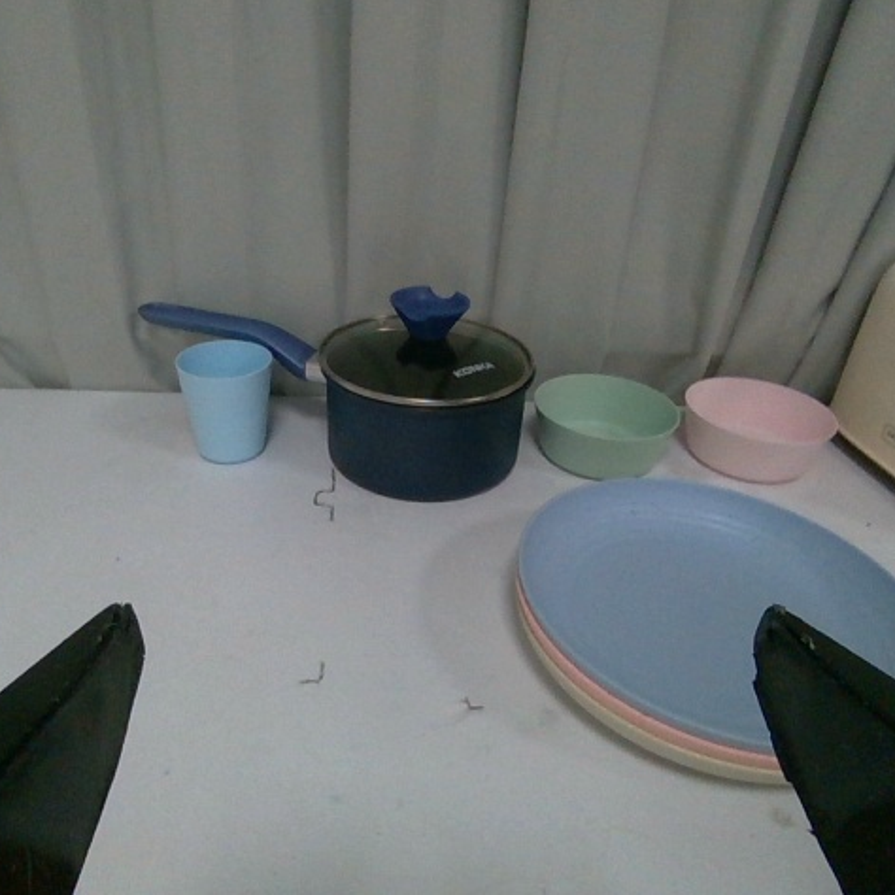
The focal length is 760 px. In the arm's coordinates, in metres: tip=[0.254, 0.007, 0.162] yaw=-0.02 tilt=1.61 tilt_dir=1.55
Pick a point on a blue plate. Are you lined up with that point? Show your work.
Blue plate: at (652, 578)
Going straight down, the gripper lands: below the image
Offset right in the image ≈ 0.190 m
Offset up in the image ≈ 0.318 m
Image right, in the arm's axes = (cos(yaw), sin(yaw)) = (cos(-0.02), sin(-0.02)) = (1.000, -0.020)
Image up, in the arm's axes = (-sin(yaw), cos(yaw)) = (0.020, 1.000)
Move = offset right * image right + offset up * image up = 0.190 * (1.000, -0.020) + 0.318 * (0.020, 1.000) = (0.196, 0.314) m
Target = tip + move = (0.254, 0.007) + (0.196, 0.314) = (0.450, 0.321) m
Distance to move = sqrt(0.196^2 + 0.314^2) = 0.370 m
Lined up (within 0.02 m)? 0.370 >= 0.02, so no
